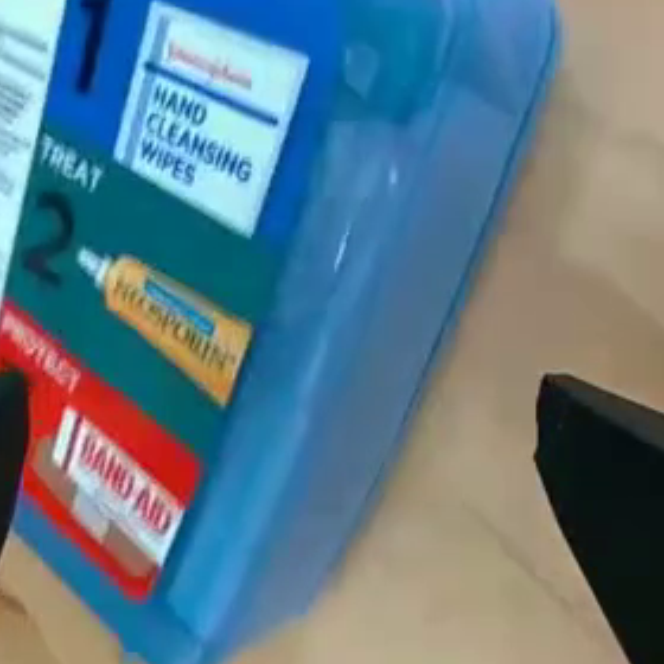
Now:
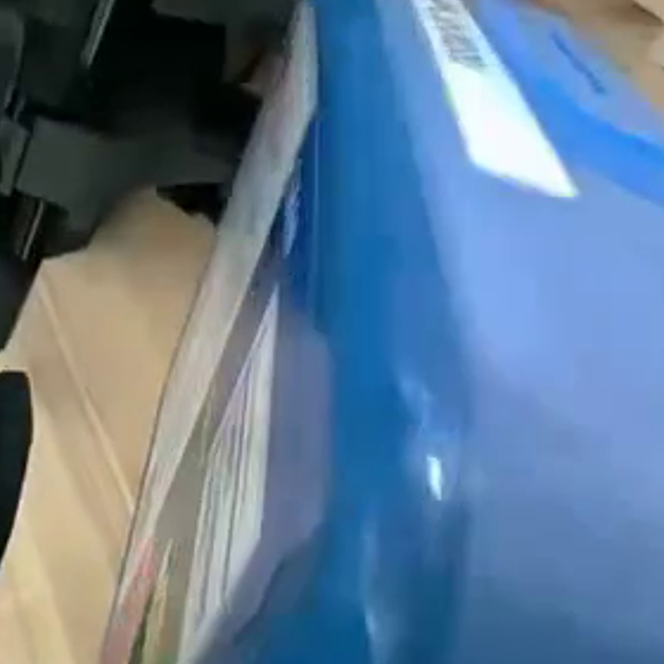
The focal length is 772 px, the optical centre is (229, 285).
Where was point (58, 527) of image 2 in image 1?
out of view
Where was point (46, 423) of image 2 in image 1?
out of view
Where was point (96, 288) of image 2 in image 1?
out of view
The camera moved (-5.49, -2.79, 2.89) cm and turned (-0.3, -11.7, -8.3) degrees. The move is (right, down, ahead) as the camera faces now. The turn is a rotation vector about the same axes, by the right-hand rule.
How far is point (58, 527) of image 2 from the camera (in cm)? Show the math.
Same point in image 1: out of view, so can't triangulate
Depth by eye ≈ 36.9 cm
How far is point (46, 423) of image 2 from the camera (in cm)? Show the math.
Same point in image 1: out of view, so can't triangulate
Depth by eye ≈ 37.8 cm
